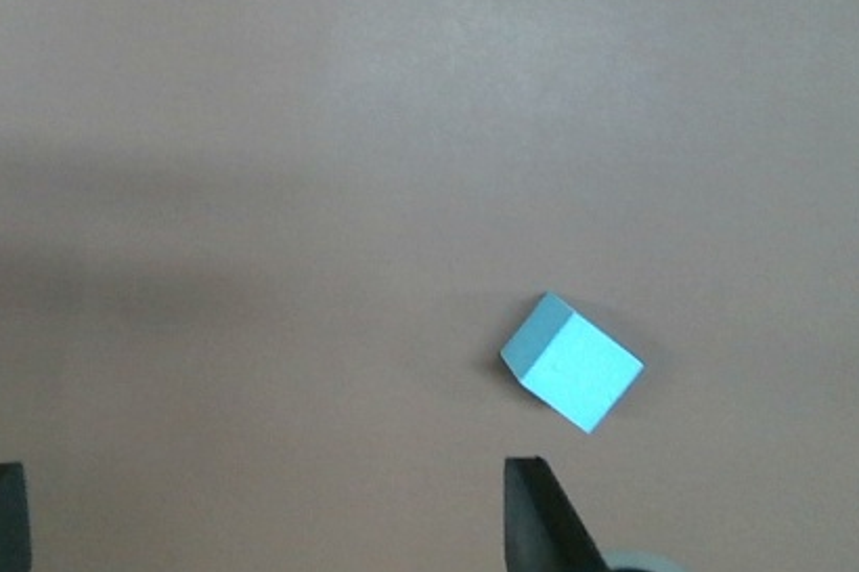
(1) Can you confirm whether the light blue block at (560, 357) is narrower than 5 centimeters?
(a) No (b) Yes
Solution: a
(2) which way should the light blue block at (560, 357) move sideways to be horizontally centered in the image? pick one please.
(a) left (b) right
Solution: a
